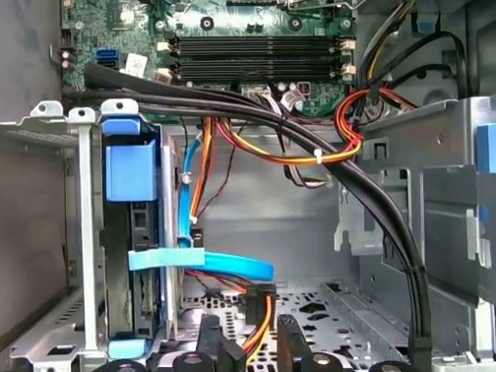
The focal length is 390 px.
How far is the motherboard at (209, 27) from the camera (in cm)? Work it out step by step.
Actual span ~ 24.3 cm
Edge pixels: (63, 27), (353, 27)
Span in pixels = 353 - 63 = 290 px
Distance from the camera = focal length * actual span / span in pixels = 390 * 24.3 / 290 = 32.7 cm
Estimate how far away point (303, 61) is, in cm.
32.3
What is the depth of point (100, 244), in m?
0.186
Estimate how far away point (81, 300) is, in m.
0.270
